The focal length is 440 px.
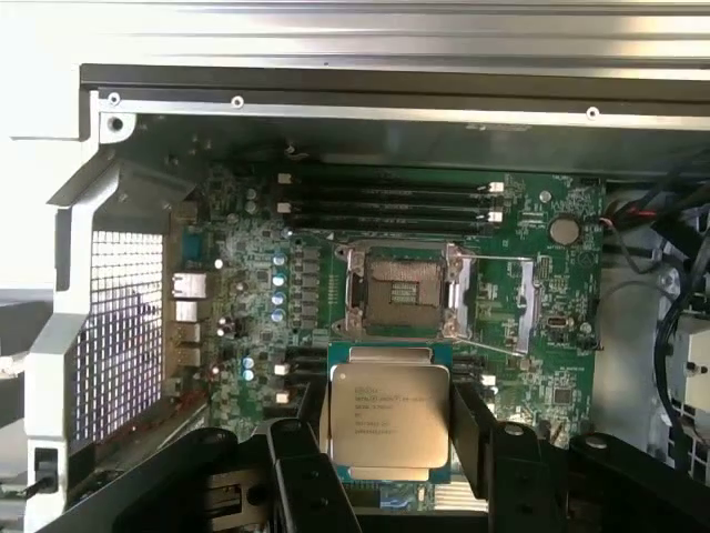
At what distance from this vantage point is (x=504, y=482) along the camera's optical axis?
3.26 inches

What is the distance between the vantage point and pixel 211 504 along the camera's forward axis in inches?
3.69

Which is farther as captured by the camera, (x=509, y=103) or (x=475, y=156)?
(x=475, y=156)

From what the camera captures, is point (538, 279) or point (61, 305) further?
point (538, 279)

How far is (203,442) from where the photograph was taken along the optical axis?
0.10 metres

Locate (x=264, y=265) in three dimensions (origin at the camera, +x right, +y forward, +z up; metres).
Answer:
(-0.067, 0.327, 0.004)

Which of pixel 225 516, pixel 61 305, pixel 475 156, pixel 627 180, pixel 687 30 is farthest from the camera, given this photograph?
pixel 627 180

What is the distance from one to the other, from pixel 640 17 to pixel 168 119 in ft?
0.63

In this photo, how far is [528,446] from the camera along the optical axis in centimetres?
9.7

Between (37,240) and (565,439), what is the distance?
1.461 feet

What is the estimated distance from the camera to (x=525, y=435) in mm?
103

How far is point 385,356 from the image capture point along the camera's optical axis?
0.483ft

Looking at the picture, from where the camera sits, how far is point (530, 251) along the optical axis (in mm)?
320

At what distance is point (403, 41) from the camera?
16.9 cm

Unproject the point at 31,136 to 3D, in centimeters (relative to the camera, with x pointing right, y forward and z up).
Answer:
(-13.1, 17.5, 5.5)

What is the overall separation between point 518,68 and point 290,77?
0.289 ft

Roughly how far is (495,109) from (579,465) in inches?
5.10

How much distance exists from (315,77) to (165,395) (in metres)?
0.23

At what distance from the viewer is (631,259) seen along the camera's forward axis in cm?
32.8

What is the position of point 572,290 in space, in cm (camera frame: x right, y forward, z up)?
(16.1, 31.9, -1.4)

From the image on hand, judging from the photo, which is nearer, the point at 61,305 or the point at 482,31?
the point at 482,31

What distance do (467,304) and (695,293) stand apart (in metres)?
0.15

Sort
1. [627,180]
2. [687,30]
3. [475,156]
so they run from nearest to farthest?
[687,30], [475,156], [627,180]
